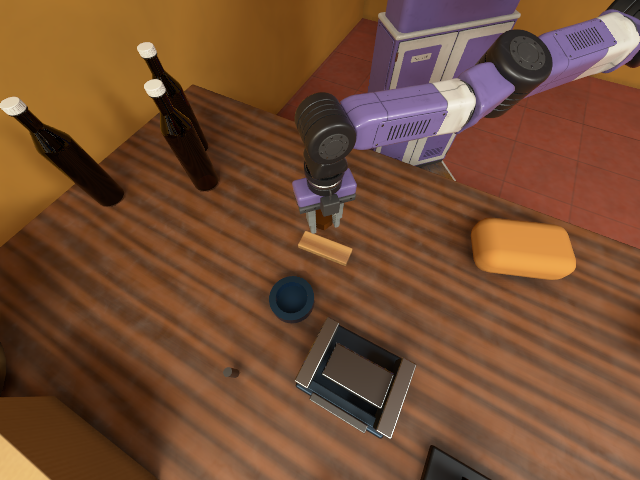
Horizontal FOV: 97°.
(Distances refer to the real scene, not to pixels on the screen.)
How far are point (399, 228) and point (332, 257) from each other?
0.216 m

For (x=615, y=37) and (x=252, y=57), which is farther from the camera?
(x=252, y=57)

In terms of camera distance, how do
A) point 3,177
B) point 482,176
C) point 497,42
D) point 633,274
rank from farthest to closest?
1. point 482,176
2. point 3,177
3. point 633,274
4. point 497,42

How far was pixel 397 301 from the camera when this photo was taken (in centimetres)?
70.3

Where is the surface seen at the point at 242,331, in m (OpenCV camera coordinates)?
(-0.184, 0.217, 0.672)

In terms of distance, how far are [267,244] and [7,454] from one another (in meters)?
0.569

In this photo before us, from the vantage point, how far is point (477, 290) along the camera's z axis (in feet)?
2.344

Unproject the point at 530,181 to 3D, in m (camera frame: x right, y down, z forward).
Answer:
(1.403, -0.390, 1.885)

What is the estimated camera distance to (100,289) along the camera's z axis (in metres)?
0.723

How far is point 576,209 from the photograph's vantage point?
177.9 centimetres

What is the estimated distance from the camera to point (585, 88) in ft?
7.659

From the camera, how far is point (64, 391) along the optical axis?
61.6 centimetres

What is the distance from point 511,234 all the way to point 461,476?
20.52 inches

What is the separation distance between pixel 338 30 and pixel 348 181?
8.873 ft

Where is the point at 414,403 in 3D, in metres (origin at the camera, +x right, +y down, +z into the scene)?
(0.200, 0.347, 0.600)

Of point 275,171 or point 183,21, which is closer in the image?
point 275,171

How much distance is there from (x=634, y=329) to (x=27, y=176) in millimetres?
1833

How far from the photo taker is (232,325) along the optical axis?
679mm

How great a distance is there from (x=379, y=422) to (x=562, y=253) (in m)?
0.568

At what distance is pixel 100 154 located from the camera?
3.821 feet

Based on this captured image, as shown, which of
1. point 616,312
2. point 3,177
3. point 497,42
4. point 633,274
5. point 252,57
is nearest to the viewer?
point 497,42

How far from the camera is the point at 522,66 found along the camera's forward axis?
432mm

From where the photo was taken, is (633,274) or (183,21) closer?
(633,274)
